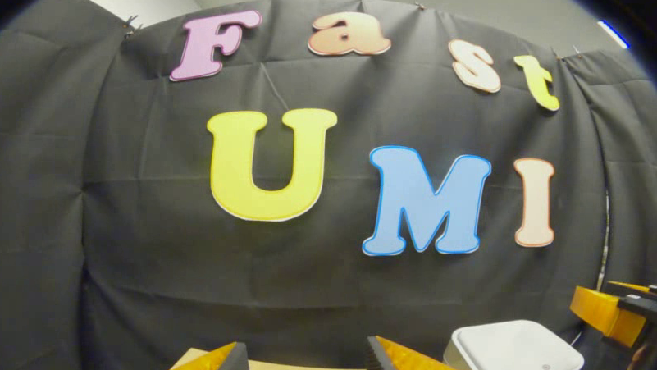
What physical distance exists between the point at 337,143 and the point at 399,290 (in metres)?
0.517

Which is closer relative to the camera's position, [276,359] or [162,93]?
[276,359]

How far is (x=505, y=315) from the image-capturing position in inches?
26.98

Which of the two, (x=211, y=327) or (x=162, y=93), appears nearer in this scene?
(x=211, y=327)

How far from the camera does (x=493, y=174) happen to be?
0.744 meters

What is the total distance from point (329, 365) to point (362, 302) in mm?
274

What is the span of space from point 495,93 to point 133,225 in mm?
1357

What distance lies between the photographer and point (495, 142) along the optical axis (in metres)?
0.755

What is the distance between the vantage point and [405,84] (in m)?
0.773

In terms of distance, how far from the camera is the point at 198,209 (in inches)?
27.28

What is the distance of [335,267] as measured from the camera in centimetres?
69.4

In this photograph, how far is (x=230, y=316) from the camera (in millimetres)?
641

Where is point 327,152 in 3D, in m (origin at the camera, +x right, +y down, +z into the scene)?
(-0.001, -0.107, 0.743)

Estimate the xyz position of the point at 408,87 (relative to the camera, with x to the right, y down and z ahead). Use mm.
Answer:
(259, -366, 771)

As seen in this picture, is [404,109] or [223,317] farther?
[404,109]

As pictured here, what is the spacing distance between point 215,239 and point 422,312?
67.7cm

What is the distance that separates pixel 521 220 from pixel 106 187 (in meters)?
1.448

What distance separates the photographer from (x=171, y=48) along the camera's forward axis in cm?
80.2

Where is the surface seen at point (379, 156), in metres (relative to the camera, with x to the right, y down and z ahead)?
(0.144, -0.095, 0.734)

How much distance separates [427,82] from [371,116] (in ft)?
0.865

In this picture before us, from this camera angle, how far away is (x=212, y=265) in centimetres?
66.6
